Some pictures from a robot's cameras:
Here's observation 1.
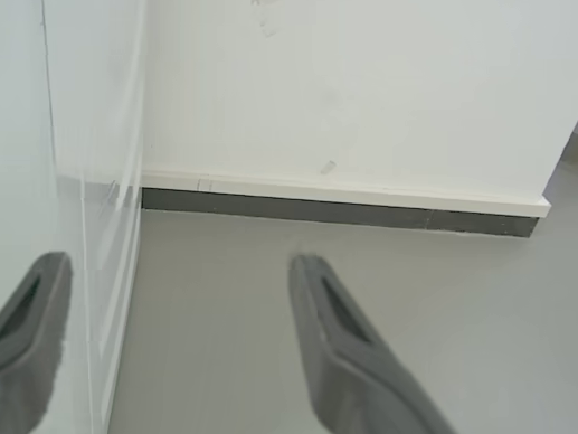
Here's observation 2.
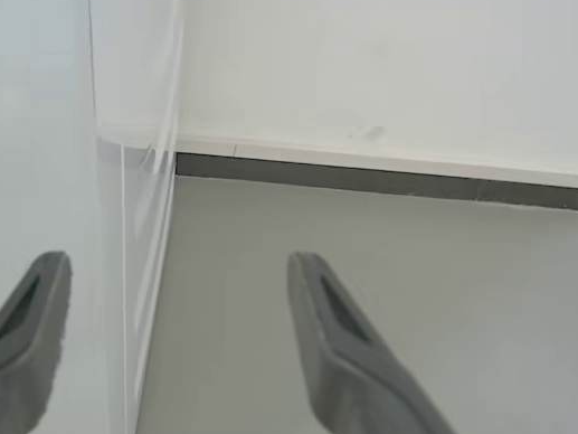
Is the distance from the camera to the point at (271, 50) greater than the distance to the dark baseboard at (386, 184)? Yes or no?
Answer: no
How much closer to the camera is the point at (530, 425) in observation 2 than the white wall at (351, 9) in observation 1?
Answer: 0.158 meters
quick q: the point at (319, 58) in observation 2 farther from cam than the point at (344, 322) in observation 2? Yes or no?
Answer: yes
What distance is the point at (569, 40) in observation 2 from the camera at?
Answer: 0.825 meters
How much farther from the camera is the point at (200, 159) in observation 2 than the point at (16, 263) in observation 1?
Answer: 0.660 meters
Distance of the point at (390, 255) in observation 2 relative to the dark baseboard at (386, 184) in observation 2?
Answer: 0.150 meters
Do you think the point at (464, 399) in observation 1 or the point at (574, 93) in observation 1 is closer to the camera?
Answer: the point at (464, 399) in observation 1
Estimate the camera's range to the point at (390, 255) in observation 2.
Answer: 0.845 meters
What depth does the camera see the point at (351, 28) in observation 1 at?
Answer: 0.824 meters
